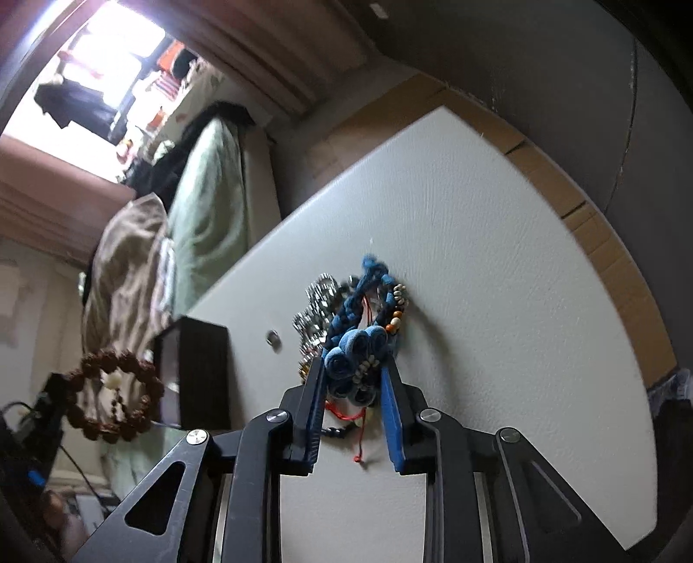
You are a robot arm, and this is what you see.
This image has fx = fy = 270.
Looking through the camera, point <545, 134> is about 17.3in away.
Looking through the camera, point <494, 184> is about 5.6in away.
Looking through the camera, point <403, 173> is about 7.4in away.
